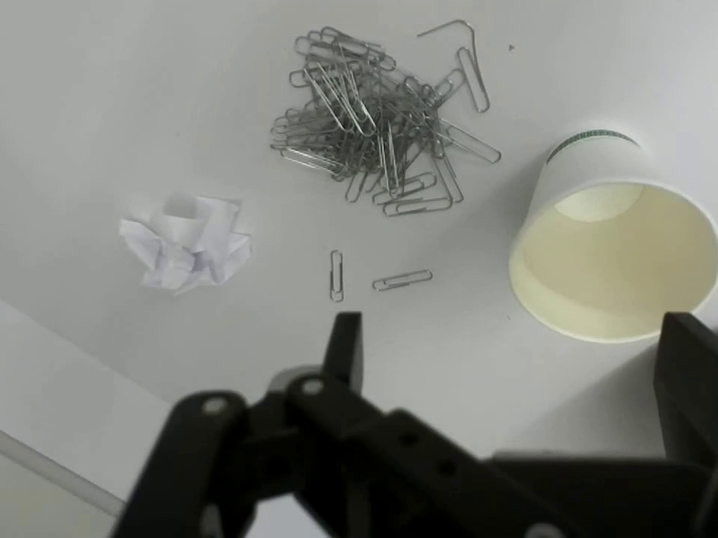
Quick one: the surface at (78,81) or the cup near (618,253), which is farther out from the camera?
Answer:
surface at (78,81)
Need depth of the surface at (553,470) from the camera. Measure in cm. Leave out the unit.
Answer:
9
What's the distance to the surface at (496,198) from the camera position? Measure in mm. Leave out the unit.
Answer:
343
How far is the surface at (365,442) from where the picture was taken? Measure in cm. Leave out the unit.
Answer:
9
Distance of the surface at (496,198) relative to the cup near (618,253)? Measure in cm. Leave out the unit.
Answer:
8
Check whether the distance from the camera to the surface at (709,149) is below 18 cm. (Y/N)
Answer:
N
